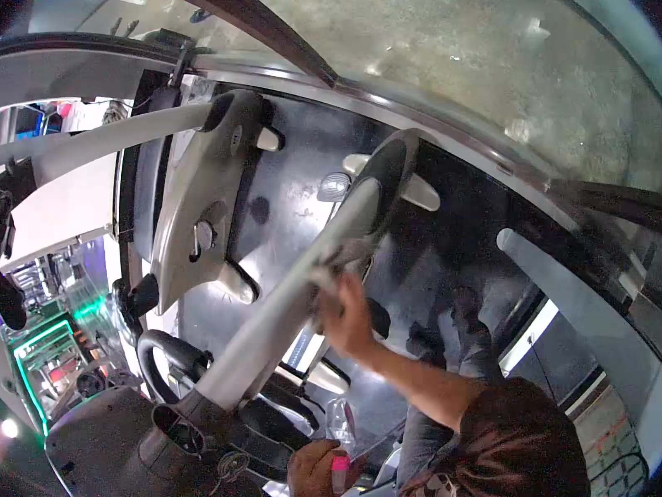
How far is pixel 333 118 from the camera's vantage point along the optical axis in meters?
1.021

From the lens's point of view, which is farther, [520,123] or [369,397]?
[369,397]

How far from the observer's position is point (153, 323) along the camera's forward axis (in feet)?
6.505

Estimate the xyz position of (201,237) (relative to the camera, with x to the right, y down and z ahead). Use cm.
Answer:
(-59.2, -5.1, 106.5)

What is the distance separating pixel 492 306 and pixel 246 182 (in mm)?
1405

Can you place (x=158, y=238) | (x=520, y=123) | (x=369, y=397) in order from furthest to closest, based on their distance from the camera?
1. (x=369, y=397)
2. (x=158, y=238)
3. (x=520, y=123)

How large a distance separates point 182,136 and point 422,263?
146.1cm

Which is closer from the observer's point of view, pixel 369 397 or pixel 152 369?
pixel 152 369

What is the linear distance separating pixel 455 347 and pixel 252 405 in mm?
1124

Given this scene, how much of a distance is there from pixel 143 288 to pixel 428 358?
142.3 cm

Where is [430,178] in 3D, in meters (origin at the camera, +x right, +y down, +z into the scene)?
(0.407, -0.289, 0.968)

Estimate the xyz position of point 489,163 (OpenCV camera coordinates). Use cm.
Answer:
(61.7, -33.1, 81.6)

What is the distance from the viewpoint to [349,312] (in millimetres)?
373

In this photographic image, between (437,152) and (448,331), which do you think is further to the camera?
(448,331)

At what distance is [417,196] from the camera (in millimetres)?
1024

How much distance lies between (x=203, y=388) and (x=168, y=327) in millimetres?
2298

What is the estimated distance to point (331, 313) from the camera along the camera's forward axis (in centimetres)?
37.1

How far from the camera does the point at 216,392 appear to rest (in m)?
0.249

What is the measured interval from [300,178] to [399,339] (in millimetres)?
959

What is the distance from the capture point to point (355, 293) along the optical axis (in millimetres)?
384

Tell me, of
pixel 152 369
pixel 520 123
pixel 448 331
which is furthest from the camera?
pixel 448 331

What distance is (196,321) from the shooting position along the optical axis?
1869mm

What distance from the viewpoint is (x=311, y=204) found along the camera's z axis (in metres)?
1.253
